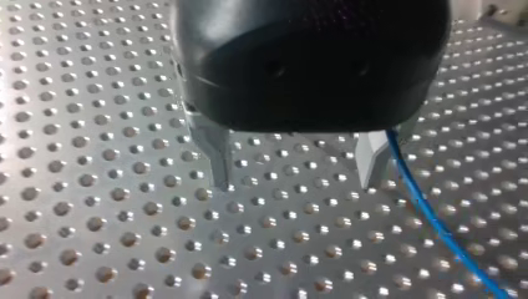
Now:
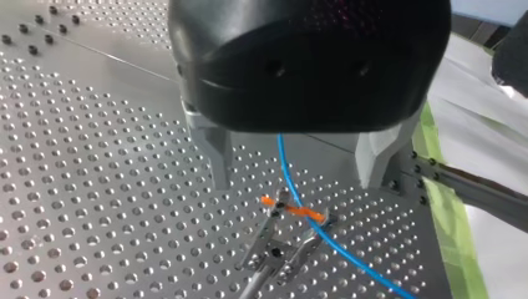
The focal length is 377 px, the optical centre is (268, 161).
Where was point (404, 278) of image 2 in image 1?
[518, 108]
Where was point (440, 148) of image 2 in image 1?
out of view
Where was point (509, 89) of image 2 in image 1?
out of view
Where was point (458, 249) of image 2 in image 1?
out of view
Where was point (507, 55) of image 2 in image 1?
out of view
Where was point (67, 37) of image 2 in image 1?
out of view
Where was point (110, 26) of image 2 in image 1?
out of view
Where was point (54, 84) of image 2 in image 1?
out of view
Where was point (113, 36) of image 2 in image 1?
out of view
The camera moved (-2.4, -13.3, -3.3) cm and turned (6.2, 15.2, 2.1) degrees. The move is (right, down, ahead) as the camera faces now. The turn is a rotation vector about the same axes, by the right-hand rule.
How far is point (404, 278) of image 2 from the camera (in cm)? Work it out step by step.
Match in image 1: (518, 108)
Lens distortion: small
Without the rotation = (518, 108) rotated by (-6.2, -15.2, -2.1) degrees = (390, 147)
Shift in y = 147 - 278 = -131 px
Pixels from centre = 147 - 161 = -14 px
Depth = (focal length · move down - pixels from centre · move ahead) / shift = (377 · (-13.3) - (-14) · (-3.3)) / (-131) = (-5014.1 - 46.2) / (-131) = -5060.3 / (-131) = 38.6 cm
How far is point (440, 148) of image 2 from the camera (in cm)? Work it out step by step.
Match in image 1: out of view, so can't triangulate
Depth ≈ 59.3 cm
